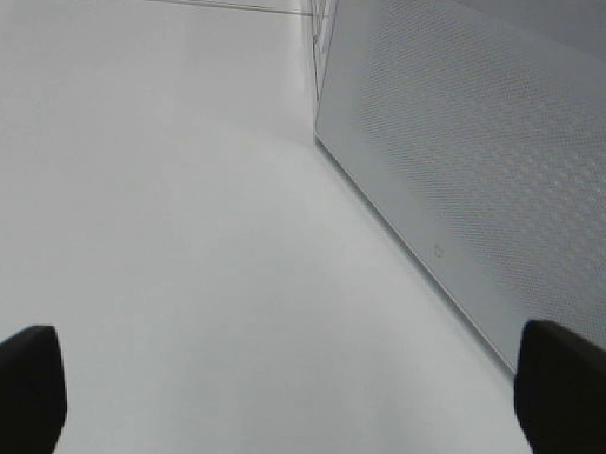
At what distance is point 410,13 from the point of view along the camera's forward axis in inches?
14.35

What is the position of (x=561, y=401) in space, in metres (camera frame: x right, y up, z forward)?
(0.046, -0.031, 0.107)

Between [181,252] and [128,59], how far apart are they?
0.818 feet

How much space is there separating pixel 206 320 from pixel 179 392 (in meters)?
0.051

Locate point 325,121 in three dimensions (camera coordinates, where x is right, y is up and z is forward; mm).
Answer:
(19, 90, 492)

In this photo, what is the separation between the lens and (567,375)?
0.341 feet

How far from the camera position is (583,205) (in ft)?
0.955

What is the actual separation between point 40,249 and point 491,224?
0.985 feet

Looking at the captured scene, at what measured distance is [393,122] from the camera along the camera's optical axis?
0.410 metres

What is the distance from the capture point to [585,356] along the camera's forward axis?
102 millimetres

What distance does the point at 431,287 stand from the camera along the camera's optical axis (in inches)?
16.31

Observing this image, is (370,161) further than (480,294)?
Yes

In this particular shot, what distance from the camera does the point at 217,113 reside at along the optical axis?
1.710ft

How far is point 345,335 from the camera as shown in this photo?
1.251 ft

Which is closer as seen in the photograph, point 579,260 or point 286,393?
point 579,260

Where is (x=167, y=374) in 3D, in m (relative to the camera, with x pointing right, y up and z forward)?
(-0.081, -0.089, 0.351)

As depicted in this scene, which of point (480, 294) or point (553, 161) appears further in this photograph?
point (480, 294)

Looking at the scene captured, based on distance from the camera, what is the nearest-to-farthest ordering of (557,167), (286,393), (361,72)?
(557,167)
(286,393)
(361,72)

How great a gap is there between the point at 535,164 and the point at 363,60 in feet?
0.534

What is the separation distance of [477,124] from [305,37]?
0.329 meters

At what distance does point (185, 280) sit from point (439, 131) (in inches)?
7.70

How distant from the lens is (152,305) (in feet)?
1.254

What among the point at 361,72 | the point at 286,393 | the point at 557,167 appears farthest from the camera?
the point at 361,72
